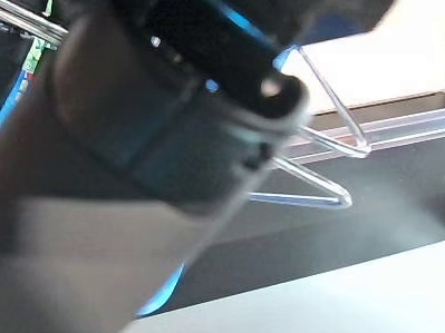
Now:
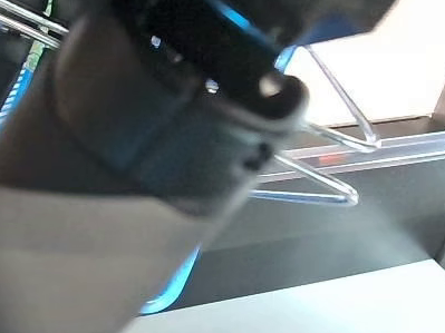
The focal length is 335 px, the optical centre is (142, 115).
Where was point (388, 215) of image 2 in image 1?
[408, 195]
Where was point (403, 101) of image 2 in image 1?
[416, 78]
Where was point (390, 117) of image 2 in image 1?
[405, 95]
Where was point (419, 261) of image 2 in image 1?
[442, 240]
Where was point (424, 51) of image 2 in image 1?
[435, 25]
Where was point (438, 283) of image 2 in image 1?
out of view
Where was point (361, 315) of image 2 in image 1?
[386, 300]
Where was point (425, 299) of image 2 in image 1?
out of view
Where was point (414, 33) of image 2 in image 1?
[424, 7]
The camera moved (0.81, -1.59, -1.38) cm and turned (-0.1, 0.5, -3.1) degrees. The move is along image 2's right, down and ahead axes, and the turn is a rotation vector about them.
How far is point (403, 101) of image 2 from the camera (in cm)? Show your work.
Match in image 1: (416, 78)
Lens distortion: small
Corrected for the turn = (416, 78) rotated by (0.1, -0.5, 3.1) degrees = (413, 92)
Shift in x = 413 - 403 = 10 px
Pixels from centre = 413 - 142 = 271 px
Depth = (focal length * move right - pixels from centre * move ahead) / shift = (335 * 0.81 - 271 * (-1.38)) / 10 = (271.35 - (-373.98)) / 10 = 645.33 / 10 = 64.5 cm
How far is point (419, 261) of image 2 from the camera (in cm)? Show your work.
Match in image 1: (442, 240)
Lens distortion: small
Corrected for the turn = (442, 240) rotated by (0.1, -0.5, 3.1) degrees = (429, 254)
Shift in x = 429 - 419 = 10 px
Pixels from centre = 429 - 142 = 287 px
Depth = (focal length * move right - pixels from centre * move ahead) / shift = (335 * 0.81 - 287 * (-1.38)) / 10 = (271.35 - (-396.06)) / 10 = 667.41 / 10 = 66.7 cm
